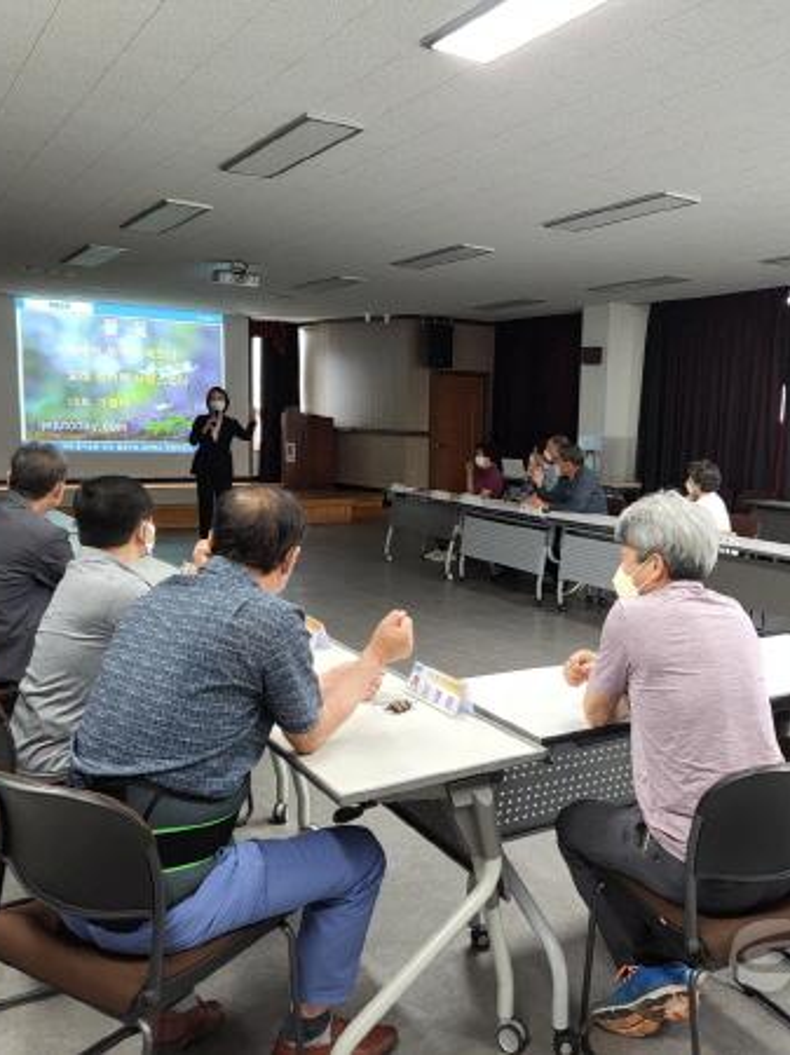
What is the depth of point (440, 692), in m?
2.06
